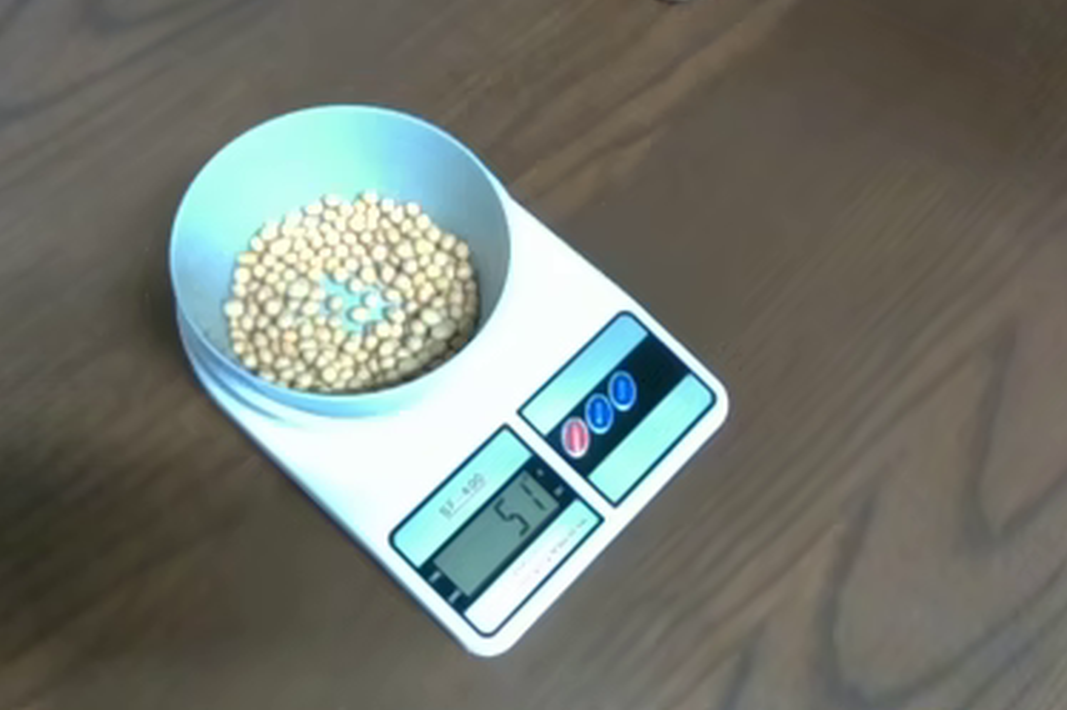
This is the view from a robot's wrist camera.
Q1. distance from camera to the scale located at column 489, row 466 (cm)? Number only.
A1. 36.6

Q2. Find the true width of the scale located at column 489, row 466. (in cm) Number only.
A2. 20.7

